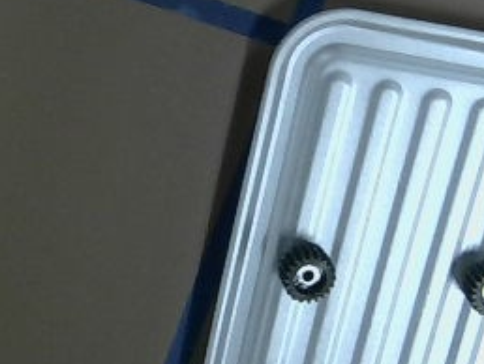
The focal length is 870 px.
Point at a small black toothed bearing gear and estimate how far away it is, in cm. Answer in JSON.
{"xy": [304, 267], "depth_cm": 34.3}
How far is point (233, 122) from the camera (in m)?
0.342
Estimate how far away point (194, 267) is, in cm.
35.7
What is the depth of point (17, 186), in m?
0.347
